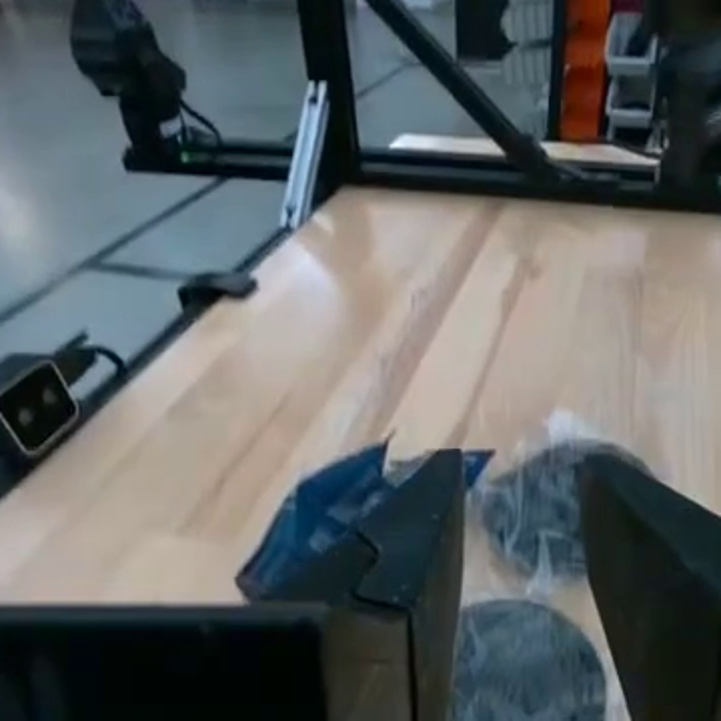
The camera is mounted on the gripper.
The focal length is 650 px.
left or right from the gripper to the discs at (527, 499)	right
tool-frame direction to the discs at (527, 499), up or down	down
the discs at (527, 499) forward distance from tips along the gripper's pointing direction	18.0 centimeters
